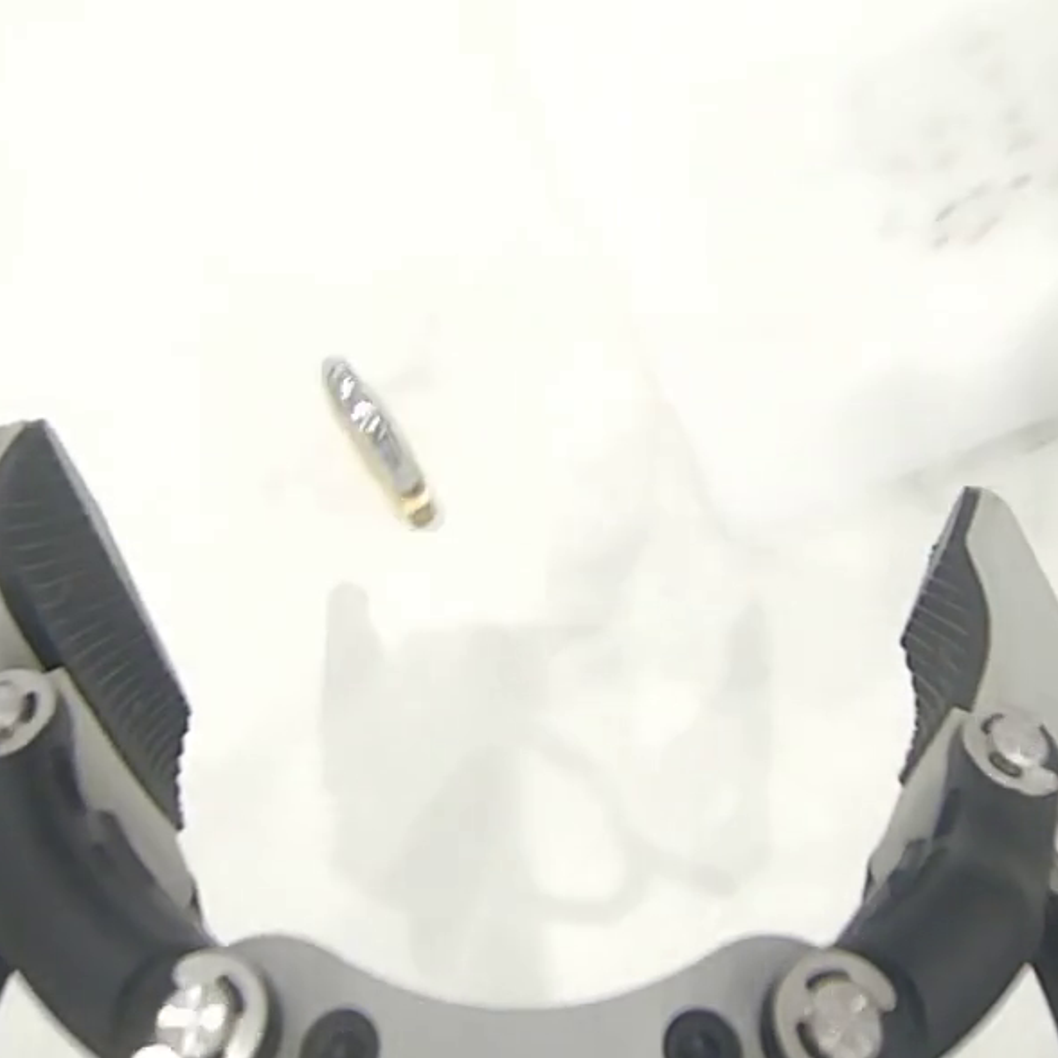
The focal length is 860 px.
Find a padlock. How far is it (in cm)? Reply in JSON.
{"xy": [376, 445], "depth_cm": 23.0}
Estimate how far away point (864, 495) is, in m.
0.262
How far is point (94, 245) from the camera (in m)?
0.257
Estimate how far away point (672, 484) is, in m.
0.258
